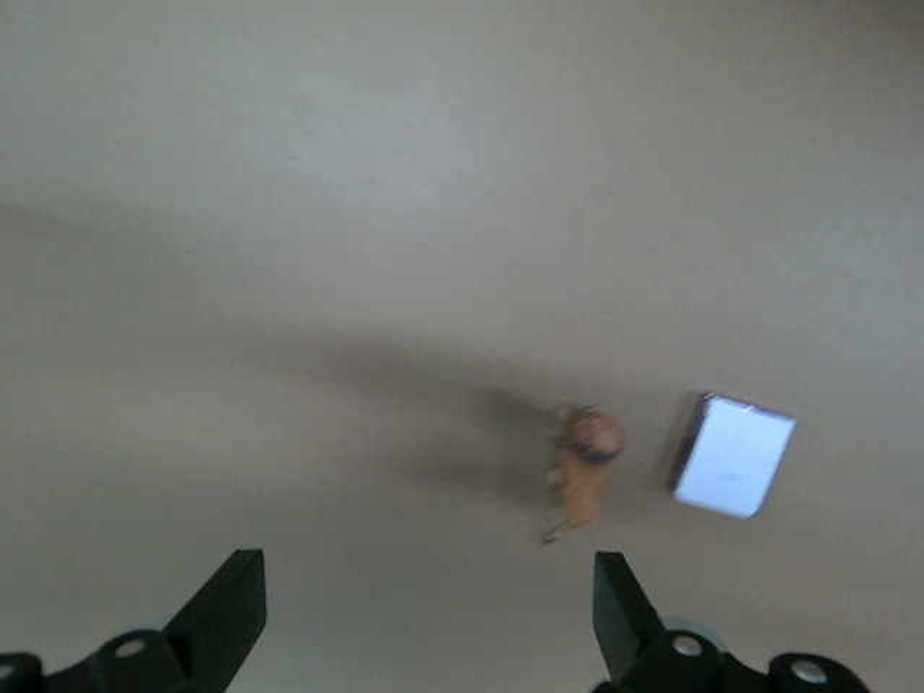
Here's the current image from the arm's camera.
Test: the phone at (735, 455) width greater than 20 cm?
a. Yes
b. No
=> b
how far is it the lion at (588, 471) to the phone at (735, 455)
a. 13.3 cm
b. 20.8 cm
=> a
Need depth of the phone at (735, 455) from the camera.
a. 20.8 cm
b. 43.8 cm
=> b
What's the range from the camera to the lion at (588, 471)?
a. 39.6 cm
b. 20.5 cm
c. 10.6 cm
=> a
